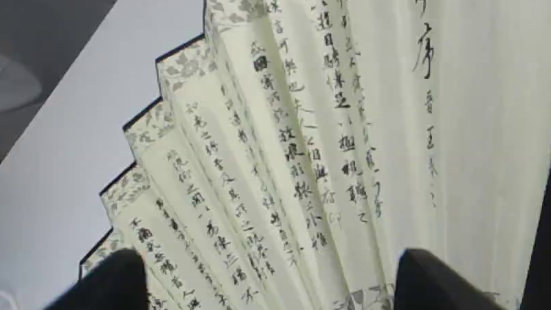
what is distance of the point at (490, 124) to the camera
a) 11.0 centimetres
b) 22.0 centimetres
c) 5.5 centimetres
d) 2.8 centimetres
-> b
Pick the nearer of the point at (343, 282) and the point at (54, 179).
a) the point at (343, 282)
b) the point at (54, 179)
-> a
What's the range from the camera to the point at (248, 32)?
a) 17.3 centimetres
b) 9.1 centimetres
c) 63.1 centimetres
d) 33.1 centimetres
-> d
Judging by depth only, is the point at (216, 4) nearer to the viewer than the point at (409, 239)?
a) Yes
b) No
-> b
